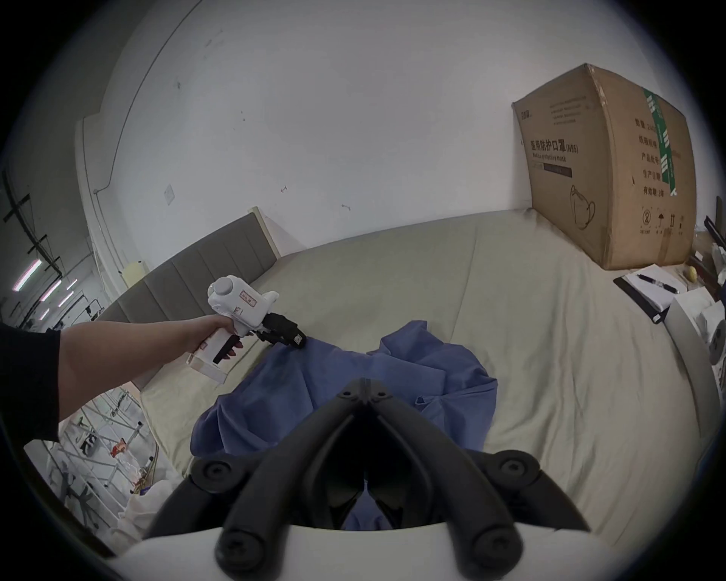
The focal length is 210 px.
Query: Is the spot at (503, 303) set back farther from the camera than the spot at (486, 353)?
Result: Yes.
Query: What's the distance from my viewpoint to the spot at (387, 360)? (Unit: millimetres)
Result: The spot at (387, 360) sits about 319 mm away.
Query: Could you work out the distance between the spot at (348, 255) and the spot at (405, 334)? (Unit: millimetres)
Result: ~580 mm
